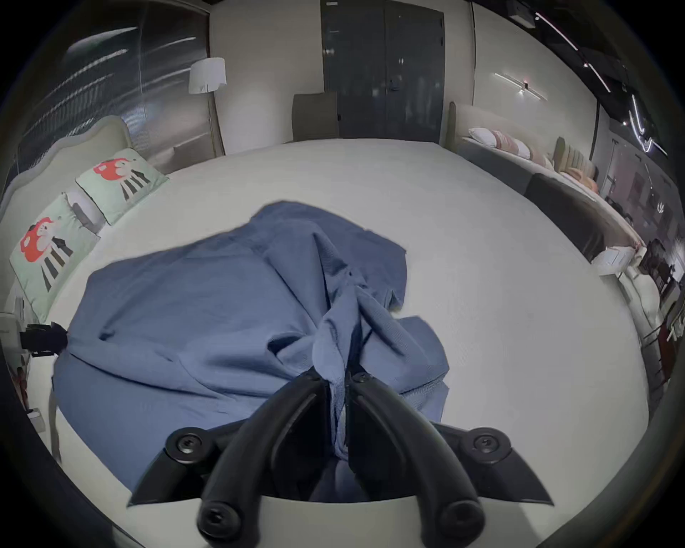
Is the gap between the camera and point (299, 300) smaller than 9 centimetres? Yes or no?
no
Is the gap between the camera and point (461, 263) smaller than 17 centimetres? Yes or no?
no
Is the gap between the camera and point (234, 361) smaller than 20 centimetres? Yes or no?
yes
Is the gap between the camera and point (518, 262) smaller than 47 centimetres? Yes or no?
yes
